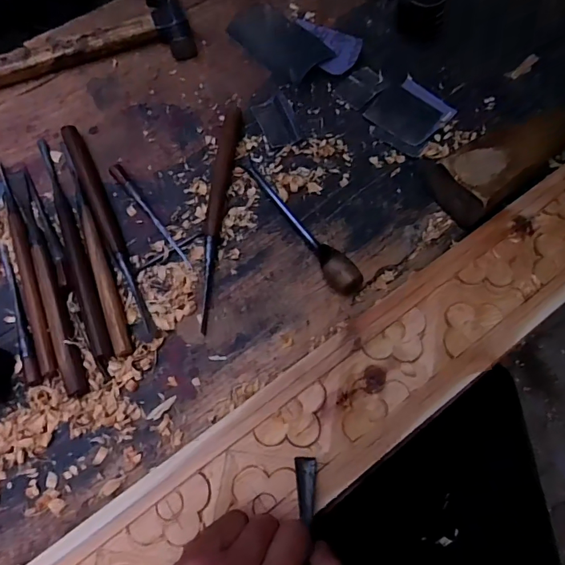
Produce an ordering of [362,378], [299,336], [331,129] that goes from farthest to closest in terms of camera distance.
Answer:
1. [331,129]
2. [299,336]
3. [362,378]

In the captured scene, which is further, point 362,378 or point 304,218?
point 304,218

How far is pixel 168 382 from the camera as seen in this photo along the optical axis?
0.39 m

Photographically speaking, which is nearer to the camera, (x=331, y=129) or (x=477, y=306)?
(x=477, y=306)

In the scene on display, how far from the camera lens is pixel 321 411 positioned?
35.1 cm

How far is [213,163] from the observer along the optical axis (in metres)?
0.47

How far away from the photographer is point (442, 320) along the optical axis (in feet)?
1.24

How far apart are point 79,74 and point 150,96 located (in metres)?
0.09

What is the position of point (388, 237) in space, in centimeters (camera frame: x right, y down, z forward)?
(10.7, -4.5, 43.9)

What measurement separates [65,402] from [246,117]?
34.1cm

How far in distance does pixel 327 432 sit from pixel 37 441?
0.24 meters

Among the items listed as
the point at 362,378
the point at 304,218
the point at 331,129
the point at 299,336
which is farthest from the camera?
the point at 331,129

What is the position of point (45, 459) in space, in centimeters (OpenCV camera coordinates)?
(-19.7, 14.7, 36.4)

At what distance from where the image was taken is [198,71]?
1.698 feet

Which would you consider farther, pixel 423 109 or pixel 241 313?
pixel 423 109

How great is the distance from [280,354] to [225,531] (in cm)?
15.2

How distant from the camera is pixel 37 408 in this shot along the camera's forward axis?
378 mm

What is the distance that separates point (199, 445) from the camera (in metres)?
0.34

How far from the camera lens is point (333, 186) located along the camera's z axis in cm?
46.1

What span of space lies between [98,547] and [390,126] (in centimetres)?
47.6

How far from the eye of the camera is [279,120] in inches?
19.21

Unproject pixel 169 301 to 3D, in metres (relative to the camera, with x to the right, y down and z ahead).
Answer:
(-0.106, 0.017, 0.412)

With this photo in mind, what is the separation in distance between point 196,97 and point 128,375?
12.60 inches
